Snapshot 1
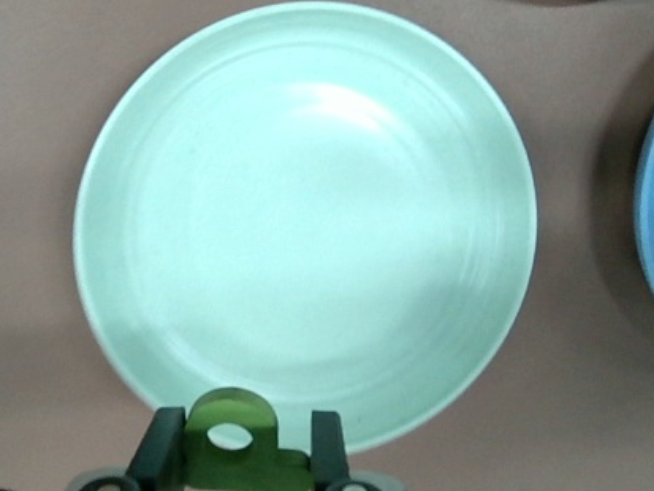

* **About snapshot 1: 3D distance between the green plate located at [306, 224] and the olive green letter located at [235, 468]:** 15.0 centimetres
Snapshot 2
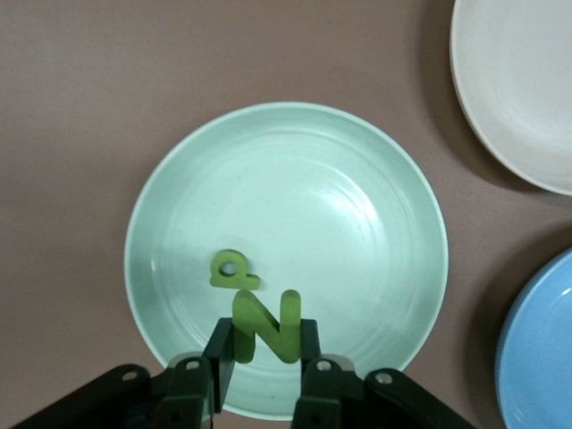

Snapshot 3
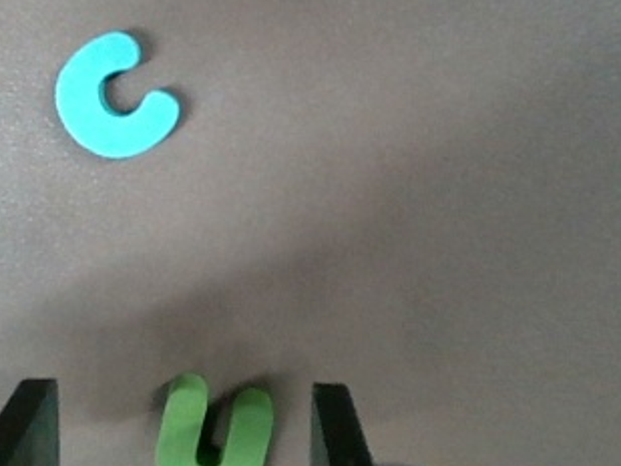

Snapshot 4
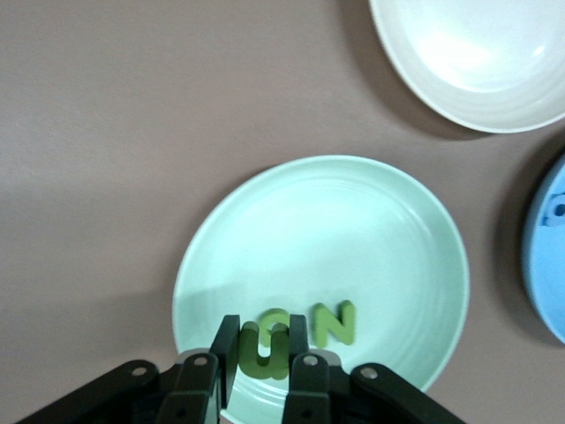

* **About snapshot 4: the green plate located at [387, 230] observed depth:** 23.8 centimetres
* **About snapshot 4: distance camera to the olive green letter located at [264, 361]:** 15.3 centimetres
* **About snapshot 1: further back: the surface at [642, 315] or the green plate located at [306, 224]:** the surface at [642, 315]
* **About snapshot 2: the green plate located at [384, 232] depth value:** 23.0 centimetres
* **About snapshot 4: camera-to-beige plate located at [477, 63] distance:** 23.1 centimetres
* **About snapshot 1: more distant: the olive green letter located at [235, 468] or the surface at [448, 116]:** the surface at [448, 116]
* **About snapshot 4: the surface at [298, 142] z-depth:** 22.4 centimetres
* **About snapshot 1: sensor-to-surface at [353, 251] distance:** 29.1 centimetres
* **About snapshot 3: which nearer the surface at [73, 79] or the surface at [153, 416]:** the surface at [73, 79]
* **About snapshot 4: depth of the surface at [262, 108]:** 21.7 centimetres
